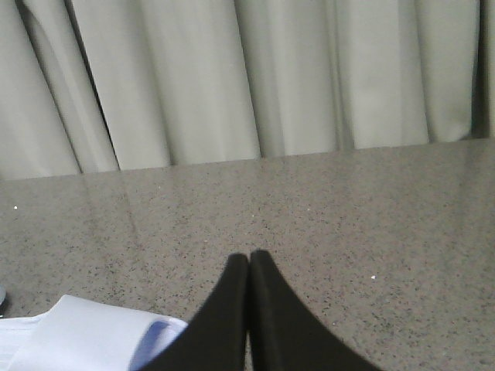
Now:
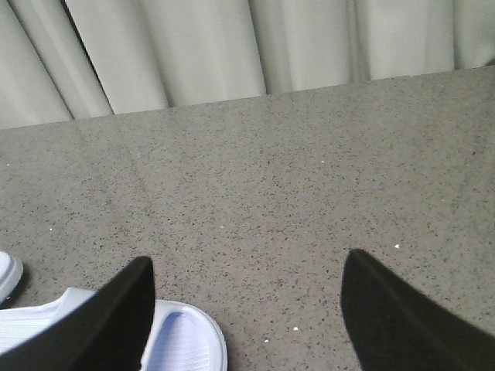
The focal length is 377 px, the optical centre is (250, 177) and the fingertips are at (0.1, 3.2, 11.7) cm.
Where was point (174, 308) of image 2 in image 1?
[160, 318]
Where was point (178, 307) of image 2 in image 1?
[164, 318]
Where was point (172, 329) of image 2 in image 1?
[158, 339]
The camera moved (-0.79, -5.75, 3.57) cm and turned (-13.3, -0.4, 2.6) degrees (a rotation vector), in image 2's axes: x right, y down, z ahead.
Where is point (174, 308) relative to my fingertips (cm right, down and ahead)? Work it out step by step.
In image 1: (160, 318)
Lens distortion: small
Corrected for the turn = (160, 318) rotated by (13.3, 0.4, -2.6) degrees = (172, 228)
Parallax in y = 228 − 308 = -80 px
Pixels from centre = 228 − 177 = 51 px
Depth = (focal length × move down − pixels from centre × move ahead) / parallax = (377 × (-5.75) − 51 × 3.57) / (-80) = (-2167.75 − 182.07) / (-80) = -2349.82 / (-80) = 29.4 cm
Right of the camera = (x − centre x) × depth / focal length = (174 − 250) × 29.4 / 377 = -5.9 cm
Down from the camera = (y − centre y) × depth / focal length = (308 − 177) × 29.4 / 377 = 10.2 cm
From the fingertips = (right, down, depth) − fingertips = (-5.9, 10.2, 29.4) − (0.1, 3.2, 11.7) = (-6.0, 7.0, 17.7) cm
If I closed now, would that point be between the fingertips? no
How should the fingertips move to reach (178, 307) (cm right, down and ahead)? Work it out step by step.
In image 1: (164, 318)
Lens distortion: small
Corrected for the turn = (164, 318) rotated by (13.3, 0.4, -2.6) degrees = (176, 228)
Parallax in y = 228 − 307 = -79 px
Pixels from centre = 228 − 177 = 51 px
Depth = (focal length × move down − pixels from centre × move ahead) / parallax = (377 × (-5.75) − 51 × 3.57) / (-79) = (-2167.75 − 182.07) / (-79) = -2349.82 / (-79) = 29.7 cm
Right of the camera ≈ -5.6 cm
Down from the camera ≈ 10.1 cm
From the fingertips = (right, down, depth) − fingertips = (-5.6, 10.1, 29.7) − (0.1, 3.2, 11.7) = (-5.7, 6.9, 18.0) cm
If I closed now, would that point be between the fingertips? no
